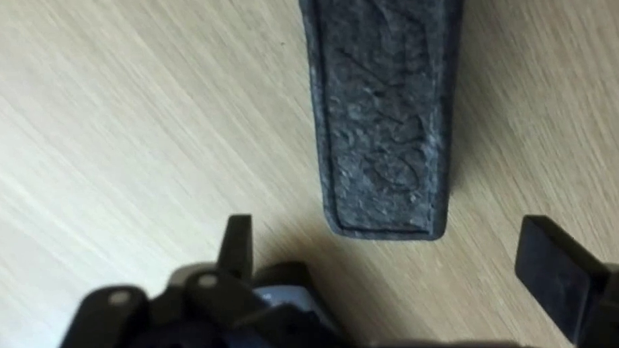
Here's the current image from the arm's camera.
The real-world distance between the black eraser at x=385, y=82 and the spot at x=115, y=311 is approximately 10.5 cm.
Along the camera's viewing axis, the black eraser at x=385, y=82 is 15.9 cm out.
The z-distance from the camera to the spot at x=126, y=318 is 9.8 cm.
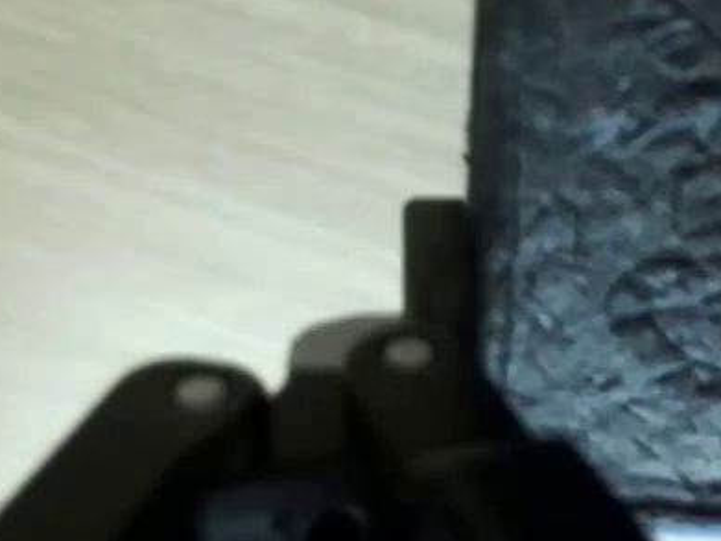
The real-world distance between the spot at x=209, y=126 and the spot at x=537, y=52 is approximately 13.5 cm.
Along the camera's viewing axis, the spot at x=537, y=52 is 12.7 cm out.
The z-distance from the camera to the spot at x=520, y=220 is 14.0 cm.
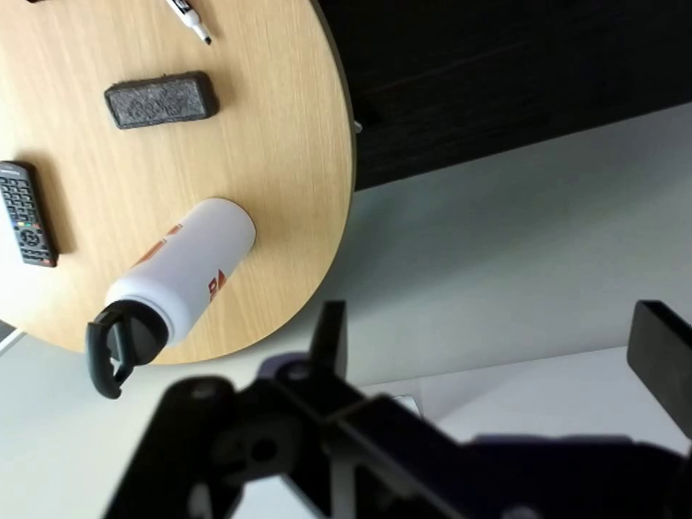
The real-world distance between the spot at x=584, y=246 and the tall white bottle at x=192, y=260 is approximately 58.2 cm.
Along the camera's viewing axis, the tall white bottle at x=192, y=260 is 62.1 cm out.
The z-distance from the camera to the remote at x=27, y=212 is 77.4 cm.
